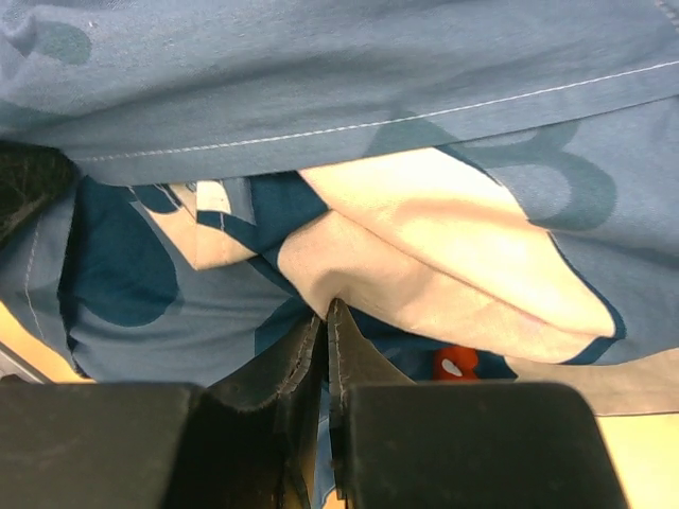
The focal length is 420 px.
**How far back from the lens is the spot at pixel 250,339 in cm? Just the number.**
14.9

**How far back from the lens is the spot at pixel 81,65 in cm? Just the number.**
10.2

**distance from camera to the spot at pixel 55,39 in cm? Just the number.**
10.1

**Distance of the spot at pixel 620,224 from the lens in cm? Just the number.**
10.5

**How far is the spot at pixel 209,62 from where the picture was taken in cm? Just the number.**
9.5

**Estimate the real-world distance between the spot at pixel 55,39 and the spot at pixel 81,65. Give it in cm. Just the number.**
0.8

**Can you tell how far the spot at pixel 91,246 is from the camera in cm? Just the number.**
14.5

**What's the distance to the spot at pixel 464,55 from the camera position in cm? Just the number.**
9.4

